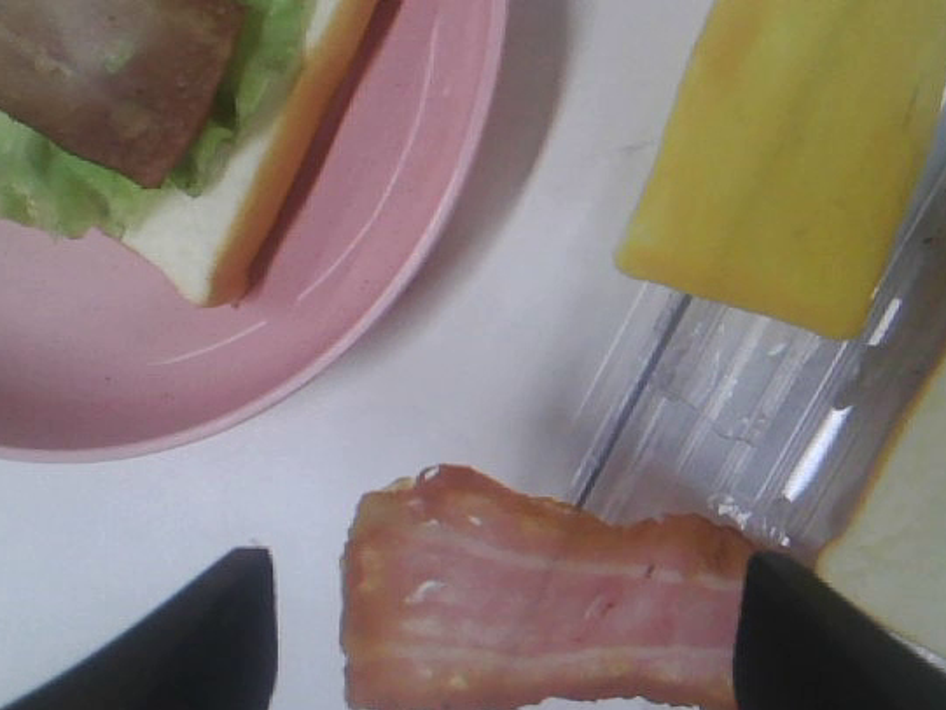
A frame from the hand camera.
From the gripper's fingertips, which is farther away: the yellow cheese slice at (803,118) or the reddish-brown bacon strip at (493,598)?
=> The yellow cheese slice.
Which sideways direction, as seen in the image, moves the gripper toward the bread slice at (201,240)?
=> Left.
Is the yellow cheese slice at (803,118) on the right-hand or left-hand side of the sandwich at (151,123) in this picture?
=> Right.
which way to slide the tray at (749,420) so it lines up with the gripper, left or right in the photo?
=> Left.
If the goal is to widen the gap to the sandwich, should the gripper travel up or down in the image?
=> Down.
Direction in the image for moving the reddish-brown bacon strip to the tray at (749,420)? Answer up or down.
=> Up.
